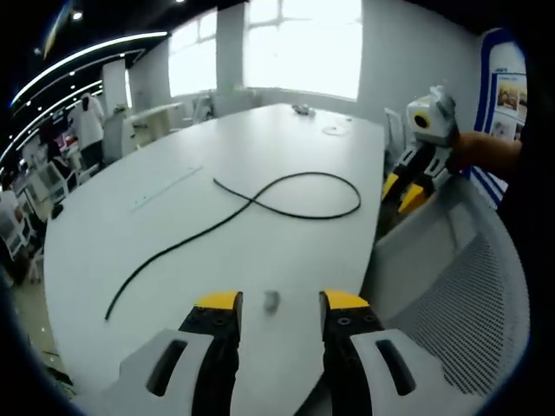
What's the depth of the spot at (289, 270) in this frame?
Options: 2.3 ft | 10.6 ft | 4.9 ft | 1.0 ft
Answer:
1.0 ft
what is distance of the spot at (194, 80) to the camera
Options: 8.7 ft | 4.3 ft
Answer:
8.7 ft
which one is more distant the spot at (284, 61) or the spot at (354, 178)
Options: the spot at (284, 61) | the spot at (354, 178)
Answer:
the spot at (284, 61)
